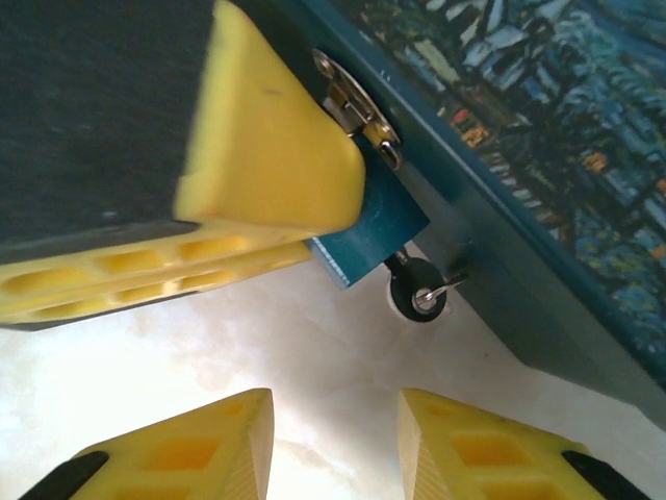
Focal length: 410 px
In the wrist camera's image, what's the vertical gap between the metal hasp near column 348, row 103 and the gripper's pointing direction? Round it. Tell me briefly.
6 centimetres up.
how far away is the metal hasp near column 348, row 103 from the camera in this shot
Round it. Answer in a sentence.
Its depth is about 8 centimetres.
